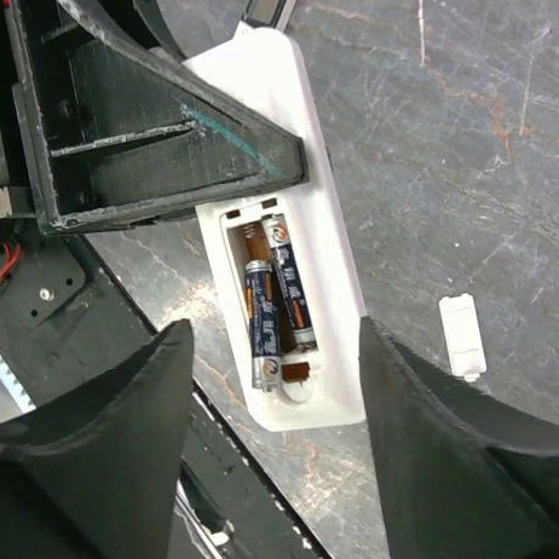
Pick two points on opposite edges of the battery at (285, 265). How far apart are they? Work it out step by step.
True span ≈ 4.4 cm
Edge pixels: (272, 215), (307, 346)
Apparent span = √((307 - 272)² + (346 - 215)²) = 136 px
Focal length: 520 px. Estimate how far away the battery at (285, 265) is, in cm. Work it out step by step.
Distance = focal length × true span / apparent span = 520 × 4.4 / 136 = 16.8 cm
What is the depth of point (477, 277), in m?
0.378
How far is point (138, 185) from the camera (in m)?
0.172
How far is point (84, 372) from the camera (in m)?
0.419
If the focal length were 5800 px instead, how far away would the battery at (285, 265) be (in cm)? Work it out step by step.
Distance = focal length × true span / apparent span = 5800 × 4.4 / 136 = 187.6 cm
